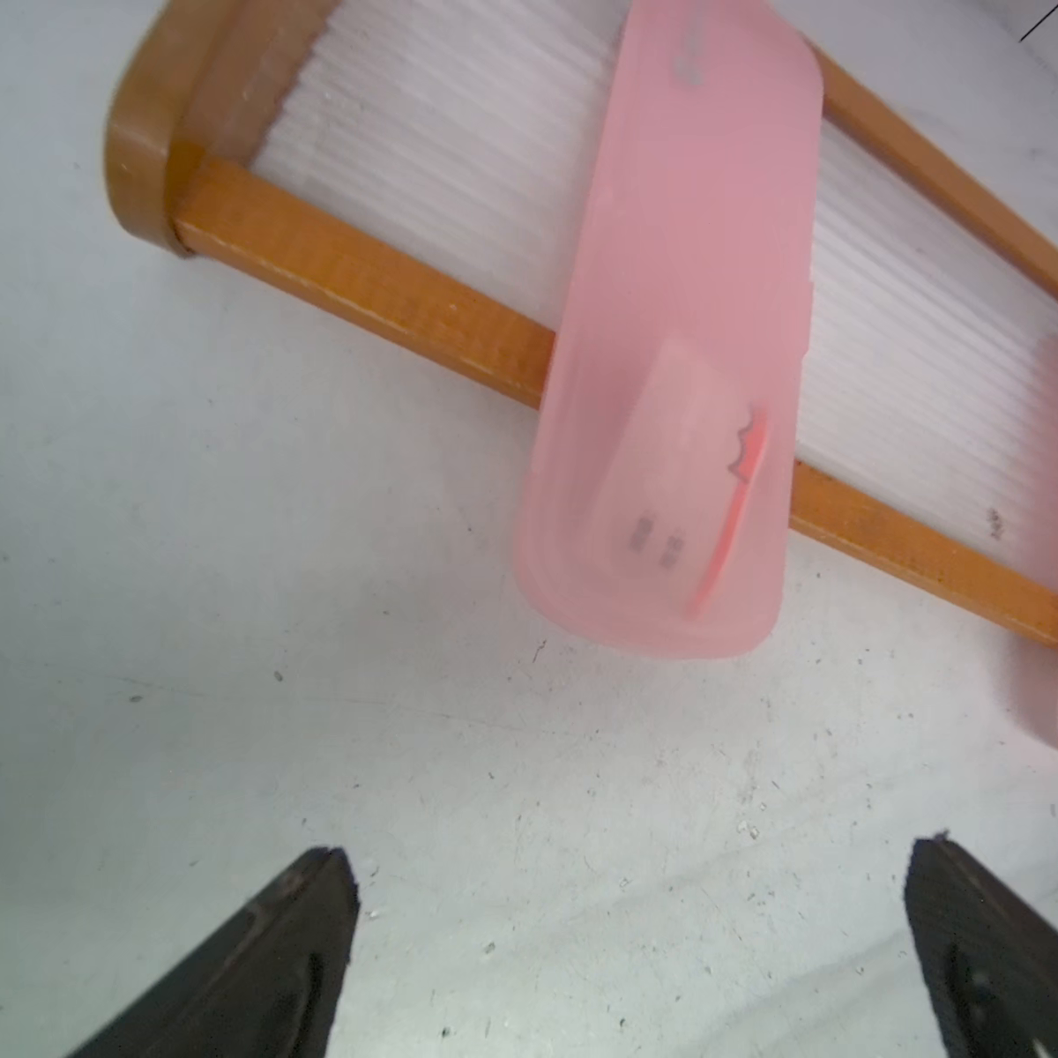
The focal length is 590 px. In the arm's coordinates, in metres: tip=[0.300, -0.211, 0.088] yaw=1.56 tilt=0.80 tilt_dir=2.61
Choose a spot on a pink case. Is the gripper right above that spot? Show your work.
Pink case: pixel (657, 487)
Going straight down, the gripper lands at: (487, 785)
Gap right in the image: about 0.029 m
Gap up in the image: about 0.071 m
Image right, in the arm's axes = (cos(yaw), sin(yaw)) = (cos(1.56), sin(1.56)) = (0.011, 1.000)
Image up, in the arm's axes = (-sin(yaw), cos(yaw)) = (-1.000, 0.011)
Move = gap right * image right + gap up * image up = 0.029 * (0.011, 1.000) + 0.071 * (-1.000, 0.011) = (-0.071, 0.030) m
Target = tip + move = (0.300, -0.211) + (-0.071, 0.030) = (0.229, -0.181) m
Length of the move = sqrt((-0.071)^2 + 0.030^2) = 0.077 m
Lined up (within 0.02 m)? 0.077 >= 0.02, so no
